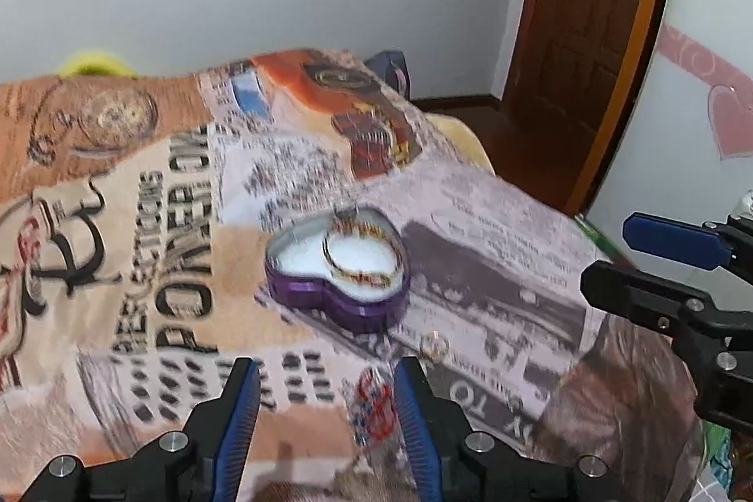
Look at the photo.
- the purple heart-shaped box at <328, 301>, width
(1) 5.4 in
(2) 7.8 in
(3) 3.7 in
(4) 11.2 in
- (3)
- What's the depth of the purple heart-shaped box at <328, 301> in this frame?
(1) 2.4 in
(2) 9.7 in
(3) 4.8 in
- (2)
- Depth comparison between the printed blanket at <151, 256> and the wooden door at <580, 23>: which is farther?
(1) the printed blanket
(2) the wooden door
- (2)
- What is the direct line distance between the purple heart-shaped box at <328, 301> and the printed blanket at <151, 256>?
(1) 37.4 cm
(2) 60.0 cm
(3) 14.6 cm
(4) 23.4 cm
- (3)
